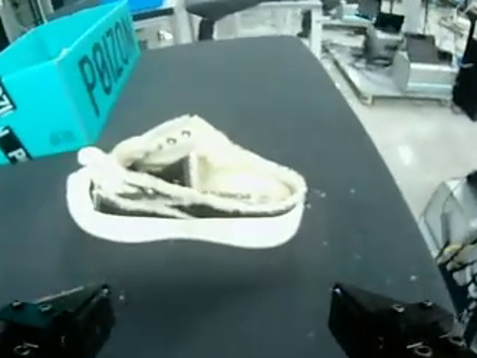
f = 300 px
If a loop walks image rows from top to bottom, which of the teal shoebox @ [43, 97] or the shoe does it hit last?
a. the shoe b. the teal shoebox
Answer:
a
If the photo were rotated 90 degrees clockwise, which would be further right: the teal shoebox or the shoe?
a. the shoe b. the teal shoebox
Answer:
b
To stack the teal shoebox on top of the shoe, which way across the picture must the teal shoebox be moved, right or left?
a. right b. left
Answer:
a
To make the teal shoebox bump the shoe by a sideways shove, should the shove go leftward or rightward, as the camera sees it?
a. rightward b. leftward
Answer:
a
